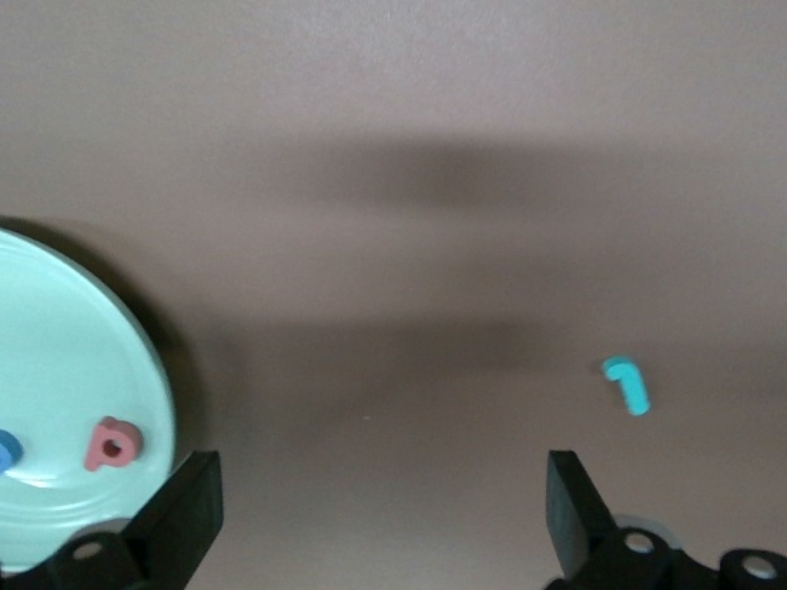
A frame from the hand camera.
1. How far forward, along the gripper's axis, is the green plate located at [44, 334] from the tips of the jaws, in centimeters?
12.1 cm
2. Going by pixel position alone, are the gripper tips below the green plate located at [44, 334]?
Yes
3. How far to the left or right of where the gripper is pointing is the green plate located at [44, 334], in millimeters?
Left 185 mm
